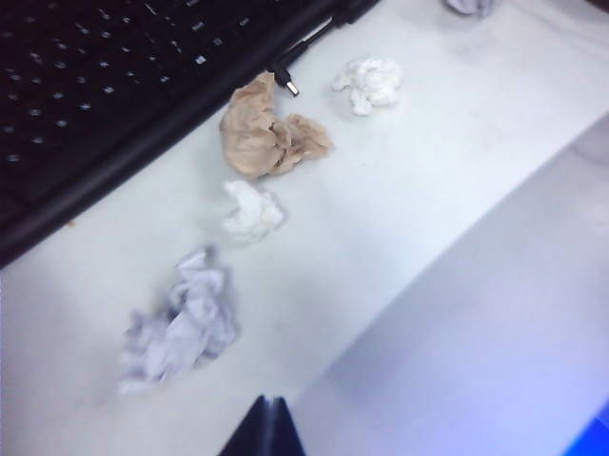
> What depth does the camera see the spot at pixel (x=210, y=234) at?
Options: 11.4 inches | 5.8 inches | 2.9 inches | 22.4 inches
11.4 inches
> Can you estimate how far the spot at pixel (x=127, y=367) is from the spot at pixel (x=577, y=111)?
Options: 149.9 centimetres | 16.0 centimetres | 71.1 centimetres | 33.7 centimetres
33.7 centimetres
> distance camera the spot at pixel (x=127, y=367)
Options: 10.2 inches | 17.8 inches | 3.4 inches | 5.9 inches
10.2 inches
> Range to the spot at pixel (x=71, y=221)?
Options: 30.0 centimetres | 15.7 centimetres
30.0 centimetres
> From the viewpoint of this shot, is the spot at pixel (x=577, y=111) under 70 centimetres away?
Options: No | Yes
Yes
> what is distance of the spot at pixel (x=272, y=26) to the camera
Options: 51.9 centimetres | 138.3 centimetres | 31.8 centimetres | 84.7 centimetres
31.8 centimetres
